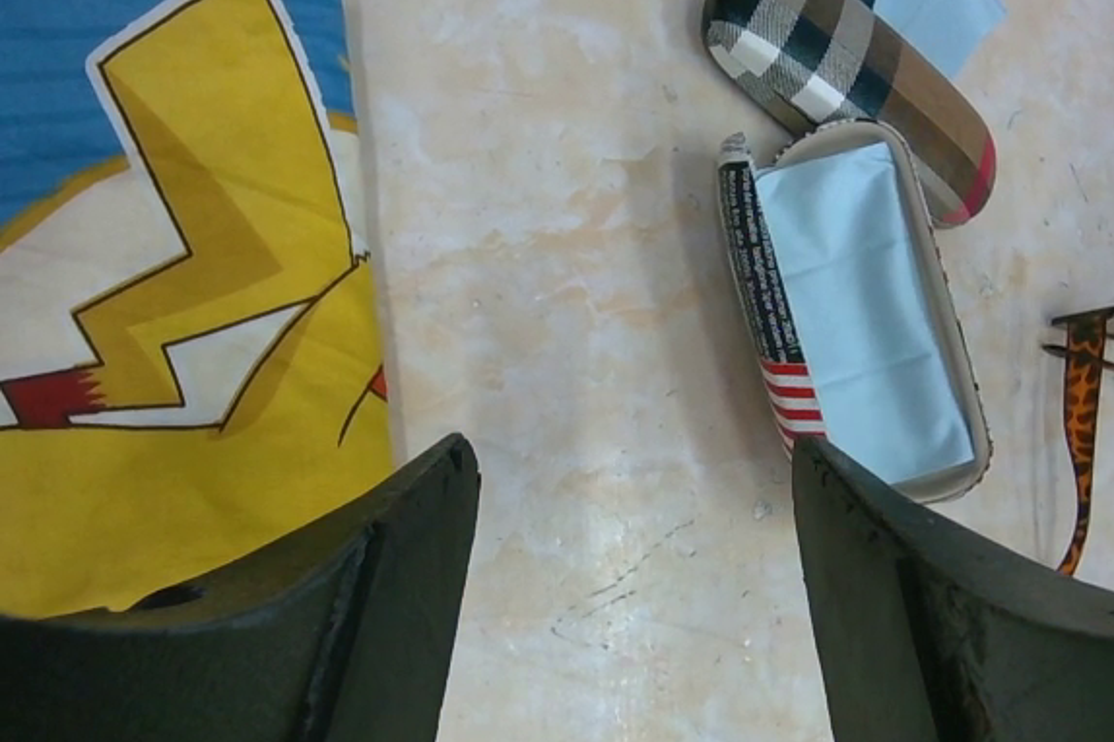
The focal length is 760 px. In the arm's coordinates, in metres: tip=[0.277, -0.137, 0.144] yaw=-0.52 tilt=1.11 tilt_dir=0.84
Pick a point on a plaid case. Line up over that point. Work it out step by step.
Plaid case: pixel (800, 41)
Where the gripper would land: (494, 480)
Error right in the picture ~ 0.106 m
Error up in the picture ~ 0.173 m
Picture right, in the arm's axes = (cos(yaw), sin(yaw)) = (cos(-0.52), sin(-0.52)) = (0.868, -0.497)
Picture up, in the arm's axes = (-sin(yaw), cos(yaw)) = (0.497, 0.868)
Move = error right * picture right + error up * picture up = 0.106 * (0.868, -0.497) + 0.173 * (0.497, 0.868) = (0.178, 0.097) m
Target = tip + move = (0.277, -0.137) + (0.178, 0.097) = (0.455, -0.040) m
Distance to move = sqrt(0.178**2 + 0.097**2) = 0.203 m
Lined up to begin with (within 0.02 m)? 0.203 >= 0.02, so no
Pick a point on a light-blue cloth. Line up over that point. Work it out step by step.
Light-blue cloth: pixel (835, 216)
Where the gripper would land: (494, 480)
Error right in the picture ~ 0.131 m
Error up in the picture ~ 0.109 m
Picture right, in the arm's axes = (cos(yaw), sin(yaw)) = (cos(-0.52), sin(-0.52)) = (0.868, -0.497)
Picture up, in the arm's axes = (-sin(yaw), cos(yaw)) = (0.497, 0.868)
Move = error right * picture right + error up * picture up = 0.131 * (0.868, -0.497) + 0.109 * (0.497, 0.868) = (0.168, 0.030) m
Target = tip + move = (0.277, -0.137) + (0.168, 0.030) = (0.445, -0.107) m
Distance to move = sqrt(0.168**2 + 0.030**2) = 0.171 m
Lined up to begin with (within 0.02 m)? 0.171 >= 0.02, so no
